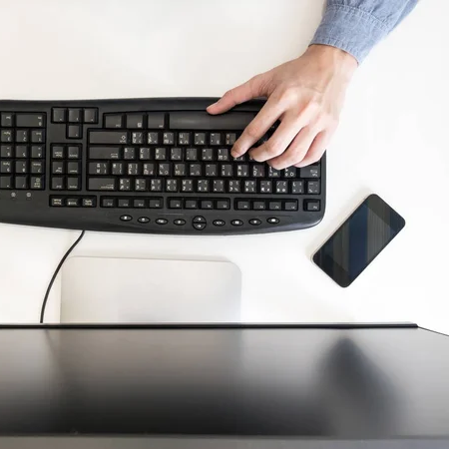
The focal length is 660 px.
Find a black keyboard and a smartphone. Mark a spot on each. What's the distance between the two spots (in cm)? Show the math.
Black keyboard: at (137, 170), depth ≈ 83.9 cm
Smartphone: at (358, 240), depth ≈ 87.0 cm
Offset in the image plane ≈ 30.6 cm
Depth offset = 87.0 − 83.9 = 3.1 cm
Distance = √(offset in the image plane² + depth offset²) = √(30.6² + 3.1²) = 30.8 cm
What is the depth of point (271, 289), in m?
0.88
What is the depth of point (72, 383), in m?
0.63
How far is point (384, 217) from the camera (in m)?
0.87
